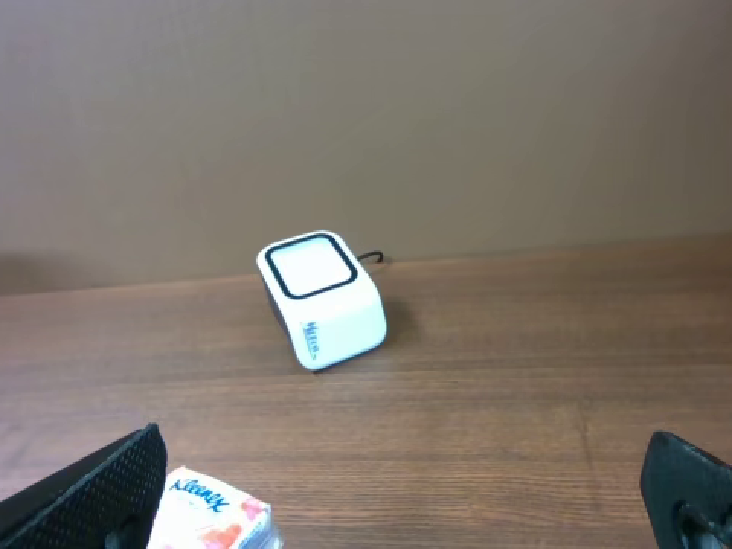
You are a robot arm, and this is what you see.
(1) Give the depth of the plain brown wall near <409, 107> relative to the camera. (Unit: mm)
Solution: 555 mm
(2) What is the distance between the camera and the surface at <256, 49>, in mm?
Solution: 553 mm
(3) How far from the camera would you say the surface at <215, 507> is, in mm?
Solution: 192 mm
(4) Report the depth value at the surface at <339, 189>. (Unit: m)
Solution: 0.613 m
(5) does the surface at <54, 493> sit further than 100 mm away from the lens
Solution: No
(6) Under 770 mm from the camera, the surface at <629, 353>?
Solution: Yes
